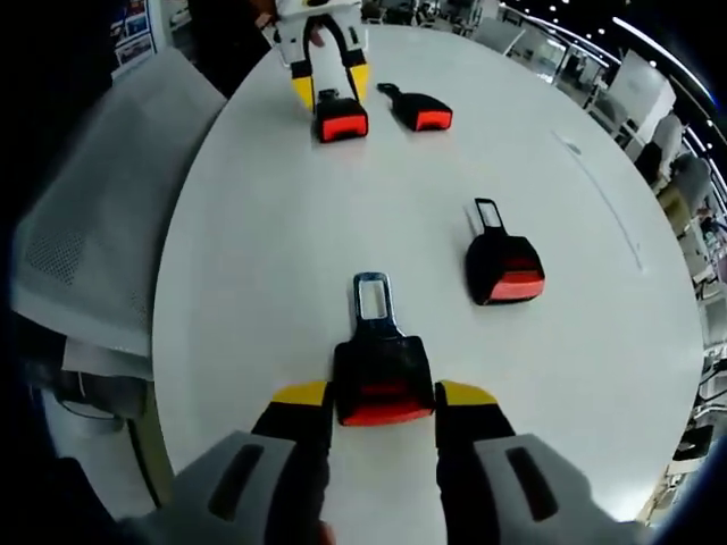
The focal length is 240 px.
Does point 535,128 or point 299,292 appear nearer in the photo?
point 299,292

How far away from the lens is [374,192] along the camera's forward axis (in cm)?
19.0

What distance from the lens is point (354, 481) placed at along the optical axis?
0.106 metres

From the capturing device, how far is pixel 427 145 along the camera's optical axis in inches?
8.78

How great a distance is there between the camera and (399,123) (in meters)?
0.240

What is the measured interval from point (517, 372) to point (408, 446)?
0.089m

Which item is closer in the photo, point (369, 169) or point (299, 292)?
point (299, 292)

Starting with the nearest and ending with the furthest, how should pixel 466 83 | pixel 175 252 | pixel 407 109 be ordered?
pixel 175 252, pixel 407 109, pixel 466 83

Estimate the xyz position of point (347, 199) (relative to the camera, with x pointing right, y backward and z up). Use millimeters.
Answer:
(-19, -186, 63)

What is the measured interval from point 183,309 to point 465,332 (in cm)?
20.5

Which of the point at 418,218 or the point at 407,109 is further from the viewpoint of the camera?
the point at 407,109

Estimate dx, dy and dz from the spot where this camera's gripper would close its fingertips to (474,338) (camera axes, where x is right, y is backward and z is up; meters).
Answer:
(0.064, -0.020, 0.021)

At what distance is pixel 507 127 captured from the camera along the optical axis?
0.268m

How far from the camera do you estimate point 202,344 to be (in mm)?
133

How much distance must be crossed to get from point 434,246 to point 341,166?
0.369 ft

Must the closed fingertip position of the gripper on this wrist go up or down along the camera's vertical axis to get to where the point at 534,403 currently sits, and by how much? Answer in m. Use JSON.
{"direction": "down", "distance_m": 0.029}

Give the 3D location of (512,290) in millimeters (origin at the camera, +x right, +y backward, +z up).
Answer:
(92, -137, -8)

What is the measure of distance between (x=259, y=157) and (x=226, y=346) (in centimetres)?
18.8

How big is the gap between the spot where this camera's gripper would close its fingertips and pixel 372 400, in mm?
20

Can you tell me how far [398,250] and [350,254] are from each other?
0.034 meters

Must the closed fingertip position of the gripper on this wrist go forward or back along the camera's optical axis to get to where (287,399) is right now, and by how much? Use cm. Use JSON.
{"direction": "back", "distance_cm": 4.2}

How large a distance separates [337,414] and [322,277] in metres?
0.087

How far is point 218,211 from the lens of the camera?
0.179 m

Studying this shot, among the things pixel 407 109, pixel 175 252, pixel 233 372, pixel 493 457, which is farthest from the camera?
pixel 407 109

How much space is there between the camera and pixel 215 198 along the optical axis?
0.185 meters

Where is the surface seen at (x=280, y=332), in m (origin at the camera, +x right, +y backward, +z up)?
(-0.057, -0.142, -0.034)

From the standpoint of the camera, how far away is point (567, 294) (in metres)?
0.162
